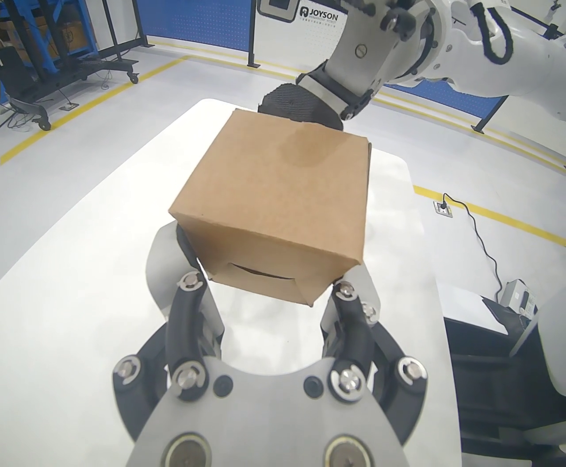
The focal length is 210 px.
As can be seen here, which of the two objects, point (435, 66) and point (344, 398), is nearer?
point (344, 398)

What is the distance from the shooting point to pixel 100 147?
1.341 metres

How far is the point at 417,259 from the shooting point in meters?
0.371

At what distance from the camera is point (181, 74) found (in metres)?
2.176

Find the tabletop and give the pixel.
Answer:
(66, 287)

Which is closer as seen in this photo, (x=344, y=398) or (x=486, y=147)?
(x=344, y=398)

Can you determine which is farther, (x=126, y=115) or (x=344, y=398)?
(x=126, y=115)

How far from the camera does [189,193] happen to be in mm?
92

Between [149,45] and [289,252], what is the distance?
402.9 cm

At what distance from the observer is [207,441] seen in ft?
0.160

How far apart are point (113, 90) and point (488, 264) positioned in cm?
318.4

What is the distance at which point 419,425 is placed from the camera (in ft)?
0.723

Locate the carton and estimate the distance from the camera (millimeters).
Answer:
(283,195), 94 millimeters

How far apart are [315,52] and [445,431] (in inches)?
123.40

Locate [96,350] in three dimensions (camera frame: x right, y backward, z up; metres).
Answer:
(-0.187, -0.215, -0.122)

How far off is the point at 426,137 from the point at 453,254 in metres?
1.446

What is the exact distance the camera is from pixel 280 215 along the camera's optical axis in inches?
3.45

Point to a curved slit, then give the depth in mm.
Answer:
[261, 271], 110 mm

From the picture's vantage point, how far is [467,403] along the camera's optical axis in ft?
1.570

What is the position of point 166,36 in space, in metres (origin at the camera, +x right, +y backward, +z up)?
(-1.353, -2.558, 2.615)
